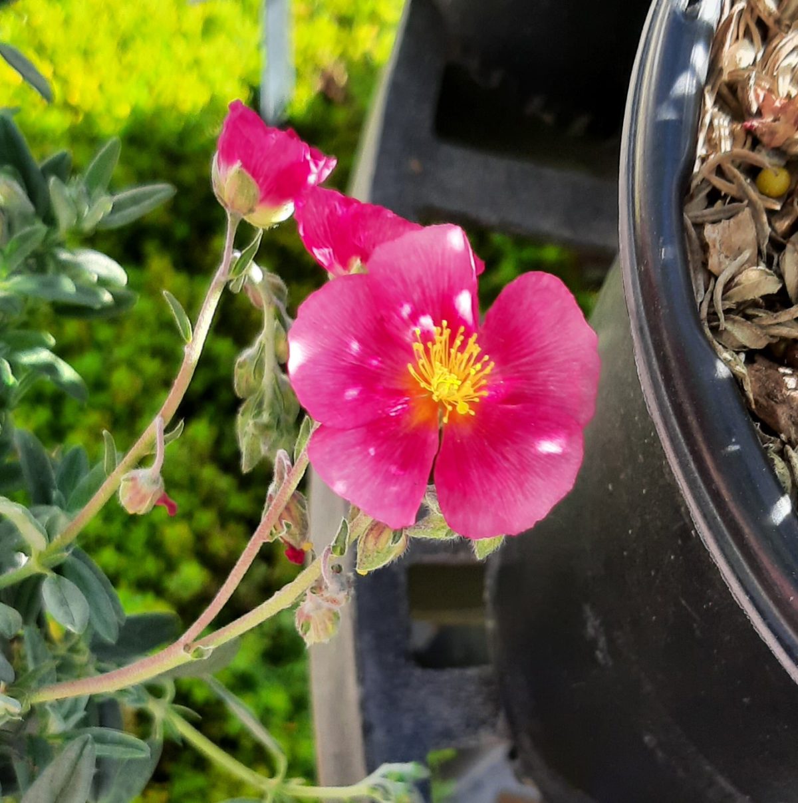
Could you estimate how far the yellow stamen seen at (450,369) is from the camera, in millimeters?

Around 140 mm.

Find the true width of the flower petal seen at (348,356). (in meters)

About 0.014 m across.

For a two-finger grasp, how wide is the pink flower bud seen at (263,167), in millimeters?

Something like 11 mm.

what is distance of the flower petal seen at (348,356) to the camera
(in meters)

Approximately 0.136 m.

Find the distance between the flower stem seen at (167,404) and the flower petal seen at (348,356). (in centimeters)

2.4 cm or so.

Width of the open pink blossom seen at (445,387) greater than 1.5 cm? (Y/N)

Y

